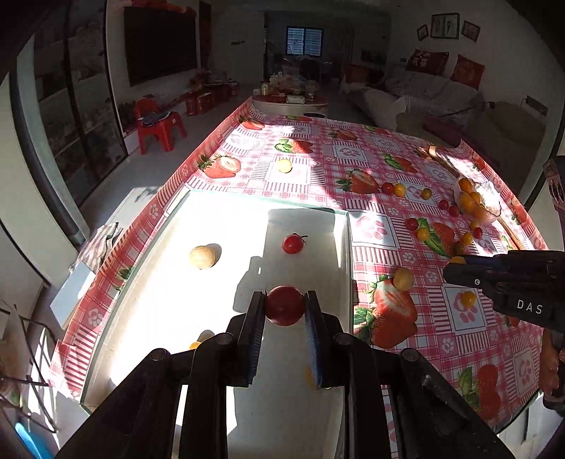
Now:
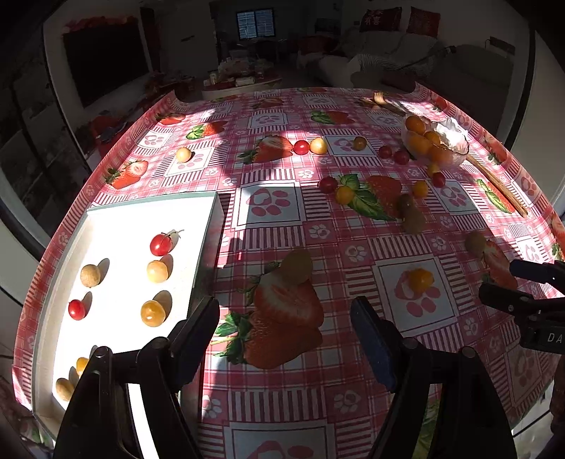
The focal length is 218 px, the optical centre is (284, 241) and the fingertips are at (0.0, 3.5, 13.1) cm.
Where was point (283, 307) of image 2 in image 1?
[394, 307]
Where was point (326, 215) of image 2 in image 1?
[412, 246]
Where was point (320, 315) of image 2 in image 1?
[415, 314]
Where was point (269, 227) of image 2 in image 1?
[377, 248]
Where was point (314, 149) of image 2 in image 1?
[397, 192]
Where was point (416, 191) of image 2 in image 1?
[464, 239]
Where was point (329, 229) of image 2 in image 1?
[415, 257]
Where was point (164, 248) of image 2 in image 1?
[296, 248]
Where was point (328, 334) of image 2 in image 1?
[420, 326]
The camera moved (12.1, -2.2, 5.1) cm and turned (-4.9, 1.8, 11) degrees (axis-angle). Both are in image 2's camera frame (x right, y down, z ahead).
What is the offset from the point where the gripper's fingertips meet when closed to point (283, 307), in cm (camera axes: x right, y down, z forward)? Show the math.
In image 1: (394, 307)
Lens distortion: too large to triangulate
Estimated depth ≈ 16.2 cm
Right of the camera ≈ -0.1 cm
Down from the camera ≈ 5.1 cm
Offset = (right, down, depth) - fingertips = (-0.1, 5.1, 16.2) - (0.0, 3.5, 13.1) = (-0.1, 1.6, 3.1) cm
Would closing now pinch that exact spot? no
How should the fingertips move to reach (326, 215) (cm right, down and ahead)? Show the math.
In image 1: (412, 246)
Lens distortion: too large to triangulate
Estimated depth ≈ 21.6 cm
Right of the camera = (x - centre x) × depth / focal length = (326 - 284) × 21.6 / 218 = 4.2 cm
Down from the camera = (y - centre y) × depth / focal length = (215 - 241) × 21.6 / 218 = -2.6 cm
Offset = (right, down, depth) - fingertips = (4.2, -2.6, 21.6) - (0.0, 3.5, 13.1) = (4.2, -6.1, 8.5) cm
Would closing now pinch that exact spot? no
